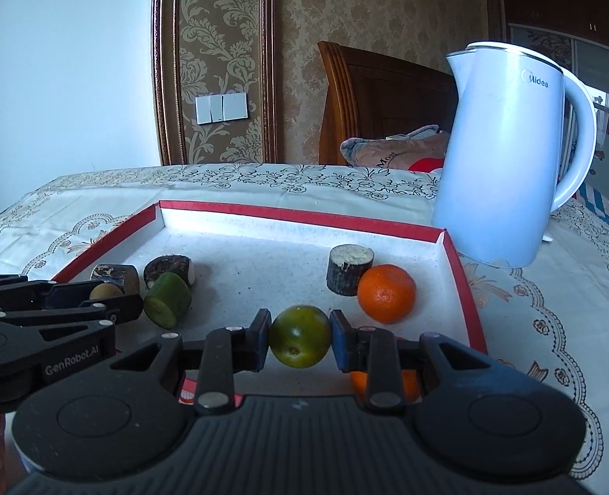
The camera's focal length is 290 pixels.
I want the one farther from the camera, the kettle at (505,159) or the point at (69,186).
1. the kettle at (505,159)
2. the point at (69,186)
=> 2
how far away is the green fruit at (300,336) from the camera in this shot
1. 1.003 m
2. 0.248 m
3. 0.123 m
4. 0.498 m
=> 3
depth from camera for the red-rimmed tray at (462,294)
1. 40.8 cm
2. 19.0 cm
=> 2
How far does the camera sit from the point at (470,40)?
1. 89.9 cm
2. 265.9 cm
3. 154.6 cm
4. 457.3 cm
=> 3
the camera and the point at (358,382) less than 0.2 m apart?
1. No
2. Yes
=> 2
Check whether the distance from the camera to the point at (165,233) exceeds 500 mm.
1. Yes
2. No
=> 2
